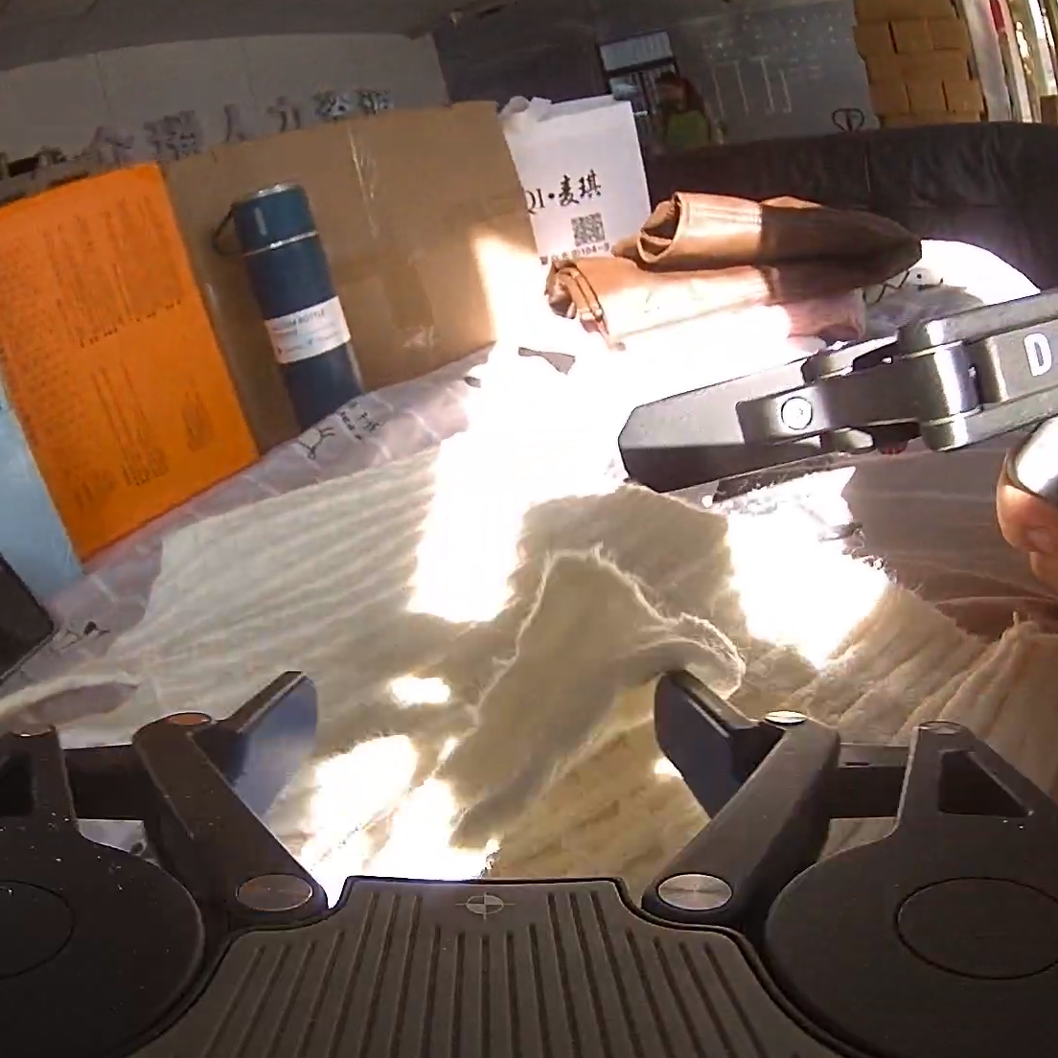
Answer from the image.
What's the distance from my viewpoint to the blue bottle near (274, 223) in meters?
=> 0.51
What's the blue bottle near (274, 223)'s width in meters?
=> 0.06
distance from camera to the orange box near (82, 284) in meters?
=> 0.47
